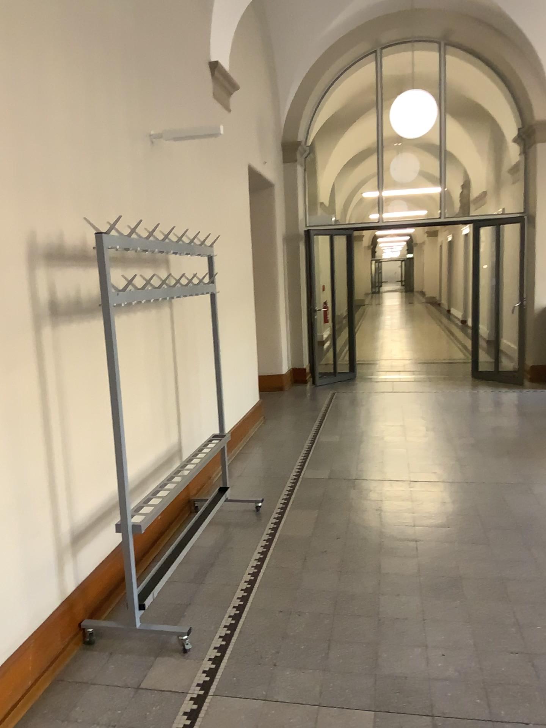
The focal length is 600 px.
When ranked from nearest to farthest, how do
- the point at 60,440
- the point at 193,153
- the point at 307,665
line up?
the point at 307,665 → the point at 60,440 → the point at 193,153

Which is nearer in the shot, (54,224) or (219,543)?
(54,224)

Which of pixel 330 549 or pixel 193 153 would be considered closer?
pixel 330 549

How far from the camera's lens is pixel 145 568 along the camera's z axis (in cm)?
319

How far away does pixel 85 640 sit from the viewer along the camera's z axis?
261cm

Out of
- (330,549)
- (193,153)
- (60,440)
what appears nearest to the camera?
(60,440)

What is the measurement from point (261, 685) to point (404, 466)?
262 centimetres

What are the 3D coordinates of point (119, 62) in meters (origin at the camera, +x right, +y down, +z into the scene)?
(-0.81, -1.57, 3.22)

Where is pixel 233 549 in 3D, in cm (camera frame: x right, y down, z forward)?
(-22, 111, 346)

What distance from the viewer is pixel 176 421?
3.96 m

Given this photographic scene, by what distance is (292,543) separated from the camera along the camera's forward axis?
3.51 meters

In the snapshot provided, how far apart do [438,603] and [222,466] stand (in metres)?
2.18

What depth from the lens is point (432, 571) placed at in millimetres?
3092

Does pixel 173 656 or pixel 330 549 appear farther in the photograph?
pixel 330 549

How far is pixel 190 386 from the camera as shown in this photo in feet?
13.8

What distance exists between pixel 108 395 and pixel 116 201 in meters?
1.20

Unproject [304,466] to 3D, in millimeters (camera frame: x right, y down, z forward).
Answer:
(257, 872, 4766)

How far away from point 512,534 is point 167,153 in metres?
3.18

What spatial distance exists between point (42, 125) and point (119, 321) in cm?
113

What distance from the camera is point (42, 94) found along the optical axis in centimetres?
247

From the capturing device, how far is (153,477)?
3.58 metres

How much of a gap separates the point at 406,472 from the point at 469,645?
2101 millimetres

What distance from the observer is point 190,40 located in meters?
4.42
